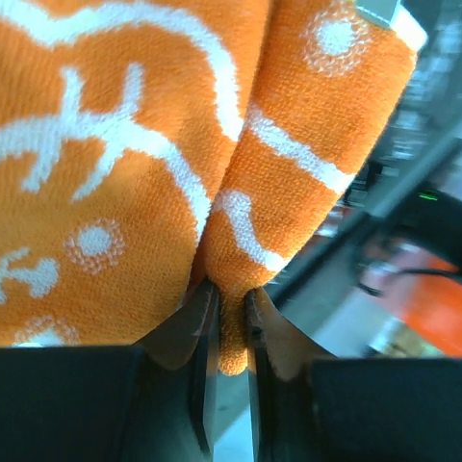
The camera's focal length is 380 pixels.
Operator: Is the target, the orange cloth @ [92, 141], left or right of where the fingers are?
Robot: left
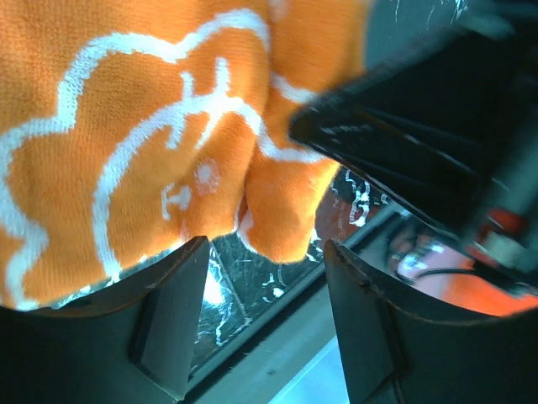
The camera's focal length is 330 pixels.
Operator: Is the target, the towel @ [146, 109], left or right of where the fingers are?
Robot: left
